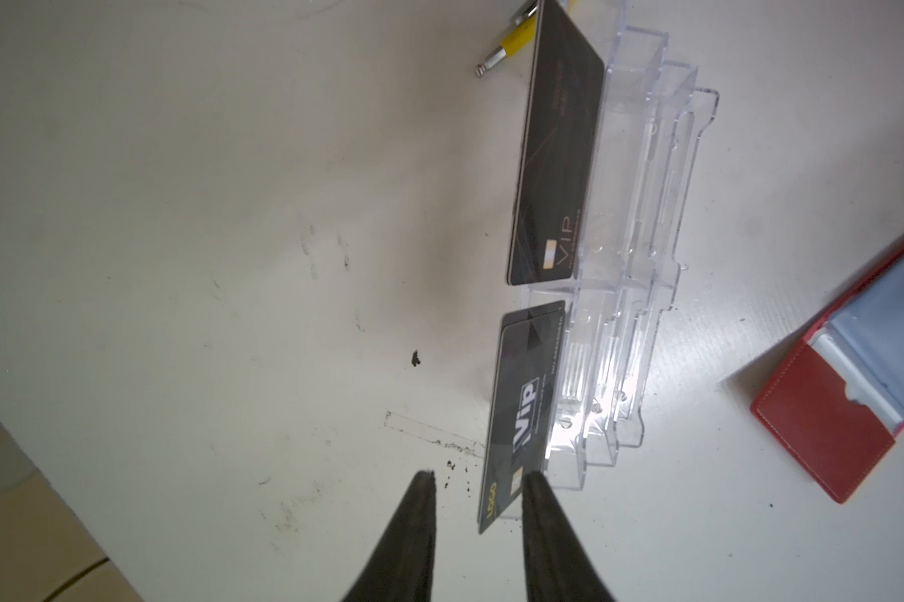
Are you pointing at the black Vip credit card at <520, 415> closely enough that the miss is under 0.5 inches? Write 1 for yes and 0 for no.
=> 0
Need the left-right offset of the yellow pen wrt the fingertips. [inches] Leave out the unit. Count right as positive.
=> 1.0
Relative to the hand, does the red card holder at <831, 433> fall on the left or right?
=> right
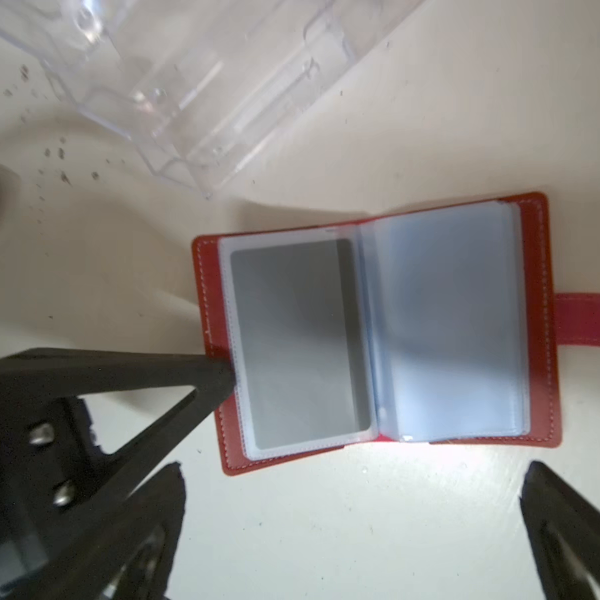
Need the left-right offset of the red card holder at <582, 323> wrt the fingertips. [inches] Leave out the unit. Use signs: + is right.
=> 3.9
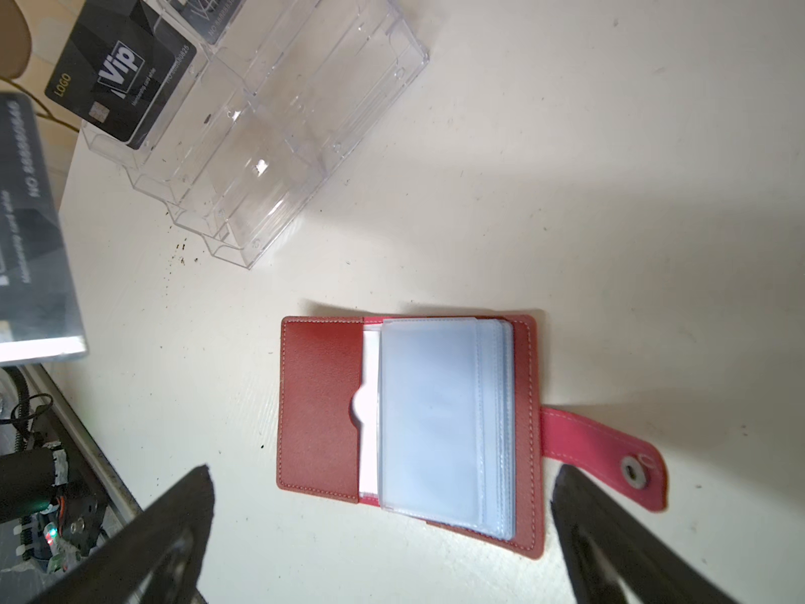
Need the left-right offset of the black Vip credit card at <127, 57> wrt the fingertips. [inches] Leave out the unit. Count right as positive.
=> -6.6
